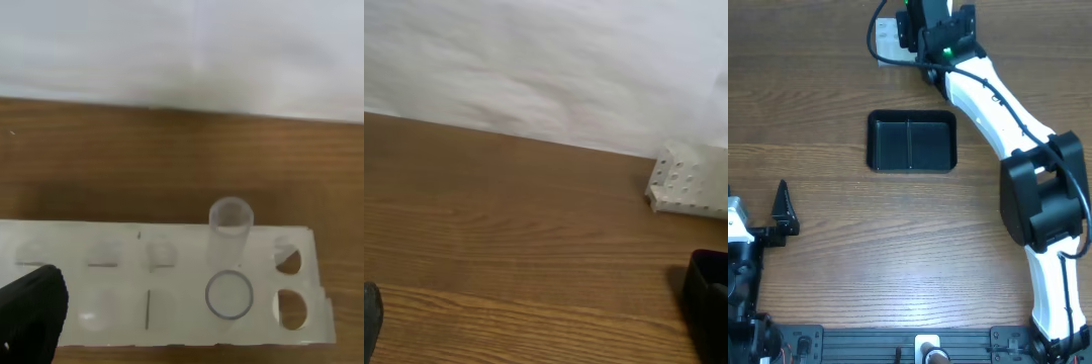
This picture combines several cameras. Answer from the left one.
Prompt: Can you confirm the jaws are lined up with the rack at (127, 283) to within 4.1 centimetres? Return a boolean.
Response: false

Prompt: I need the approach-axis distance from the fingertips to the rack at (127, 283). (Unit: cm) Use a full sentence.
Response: In the pointing direction, the distance still to close between the jaws and the rack at (127, 283) is 3.9 centimetres.

